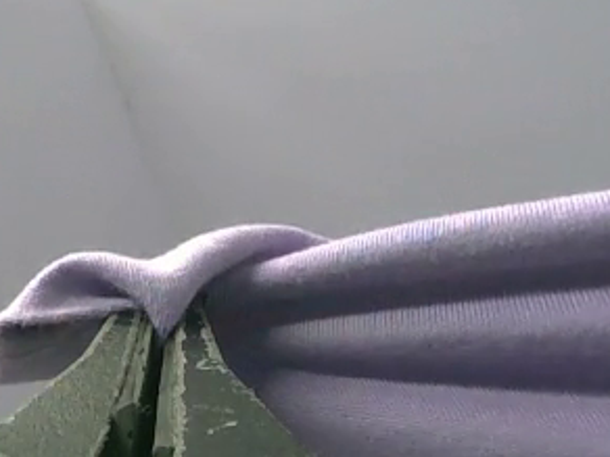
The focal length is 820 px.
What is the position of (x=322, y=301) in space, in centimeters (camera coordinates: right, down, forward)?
(0.3, 1.3, 14.6)

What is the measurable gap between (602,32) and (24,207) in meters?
0.470

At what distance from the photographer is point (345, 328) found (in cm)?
14.7

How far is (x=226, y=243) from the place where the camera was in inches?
5.71

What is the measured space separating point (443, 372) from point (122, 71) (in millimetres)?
691

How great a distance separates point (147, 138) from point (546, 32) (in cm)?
37.0

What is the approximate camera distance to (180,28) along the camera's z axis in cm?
75.4

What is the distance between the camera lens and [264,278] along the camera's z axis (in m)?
0.146

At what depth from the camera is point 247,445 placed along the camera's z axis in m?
0.081

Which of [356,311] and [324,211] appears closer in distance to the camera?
[356,311]

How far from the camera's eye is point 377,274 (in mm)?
143

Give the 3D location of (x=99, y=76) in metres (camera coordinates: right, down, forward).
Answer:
(-0.199, -0.148, 0.773)

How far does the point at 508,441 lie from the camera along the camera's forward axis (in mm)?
145

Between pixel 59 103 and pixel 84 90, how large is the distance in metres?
0.044

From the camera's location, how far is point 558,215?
0.135 m

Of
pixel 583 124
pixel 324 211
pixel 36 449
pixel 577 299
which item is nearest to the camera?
pixel 36 449

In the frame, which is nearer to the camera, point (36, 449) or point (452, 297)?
point (36, 449)

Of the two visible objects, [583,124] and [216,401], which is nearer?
[216,401]

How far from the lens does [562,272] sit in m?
0.137

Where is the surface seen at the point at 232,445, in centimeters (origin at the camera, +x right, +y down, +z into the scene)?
(-0.7, 2.1, 8.1)

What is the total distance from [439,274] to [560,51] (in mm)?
576

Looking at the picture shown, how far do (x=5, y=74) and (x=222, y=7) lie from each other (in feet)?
0.678

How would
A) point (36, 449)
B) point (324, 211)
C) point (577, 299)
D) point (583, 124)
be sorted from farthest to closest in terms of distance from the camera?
point (324, 211)
point (583, 124)
point (577, 299)
point (36, 449)
